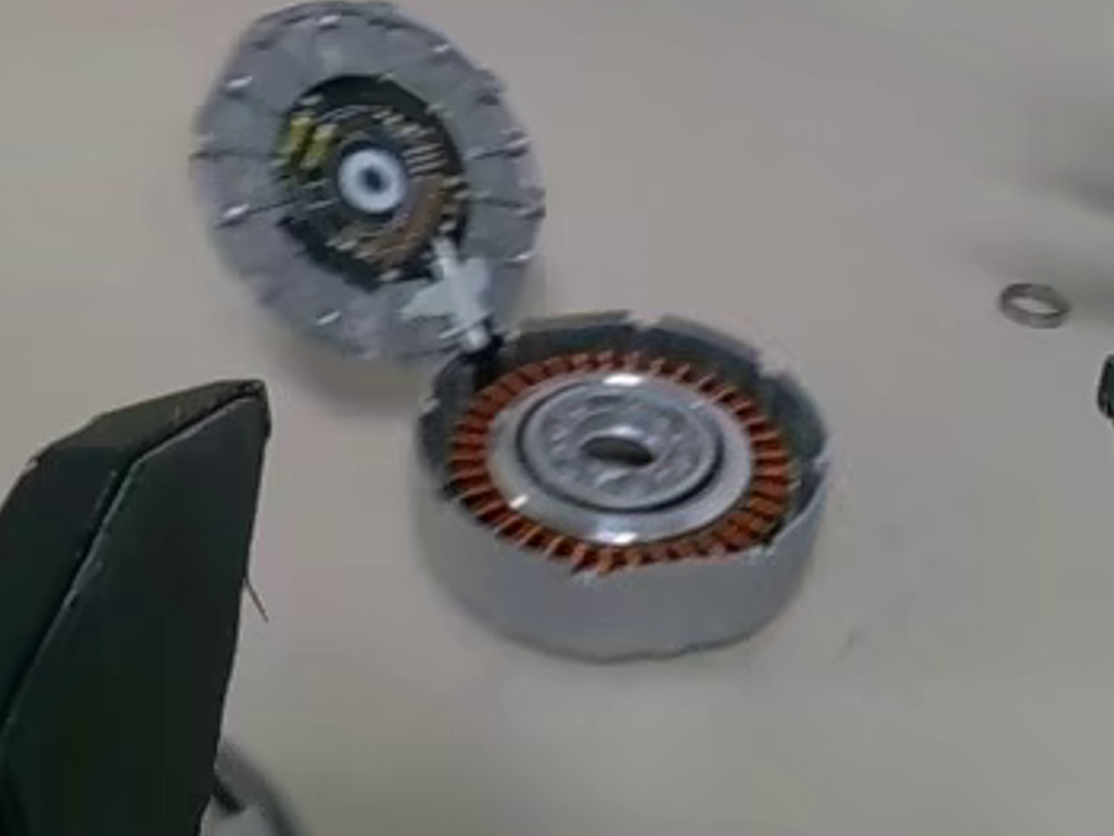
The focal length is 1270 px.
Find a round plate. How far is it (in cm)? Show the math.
Pixel: (359, 154)
Edge pixels: (214, 90), (522, 271)
Span in the image = sqrt((522 - 214)^2 + (271 - 90)^2) = 357 px
True span: about 8.0 cm
Depth = focal length * true span / span in the image = 1270 * 8.0 / 357 = 28.5 cm
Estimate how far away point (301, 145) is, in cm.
27.6
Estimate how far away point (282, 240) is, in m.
0.268
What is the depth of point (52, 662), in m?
0.064
